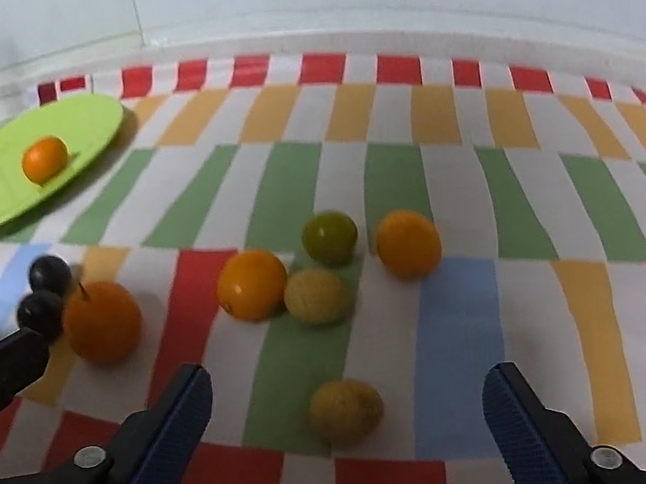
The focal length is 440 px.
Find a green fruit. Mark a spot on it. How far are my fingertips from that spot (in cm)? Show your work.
Where the fingertips would meet: pixel (351, 368), depth ≈ 12.9 cm
Green fruit: pixel (331, 234), depth ≈ 21.8 cm
Ahead = object depth - fingertip depth = 21.8 - 12.9 = 8.9 cm
Right of the fingertips ≈ -0.9 cm
Down from the fingertips ≈ -4.3 cm
Straight-line distance = √(ahead² + right² + down²) = √(8.9² + (-0.9)² + (-4.3)²) = 9.9 cm
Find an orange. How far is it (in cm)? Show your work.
Position in the image: (410, 250)
Opposite edges: (383, 219), (434, 270)
Size in the image = √((434 - 383)² + (270 - 219)²) = 72 px
Real size ≈ 3.5 cm
Distance from the camera = focal length × real size / size in the image = 440 × 3.5 / 72 = 21.4 cm
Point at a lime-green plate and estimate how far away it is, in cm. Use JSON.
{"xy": [85, 122], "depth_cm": 36.0}
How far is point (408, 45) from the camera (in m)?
0.40
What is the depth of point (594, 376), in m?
0.17
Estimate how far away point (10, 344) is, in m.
0.11
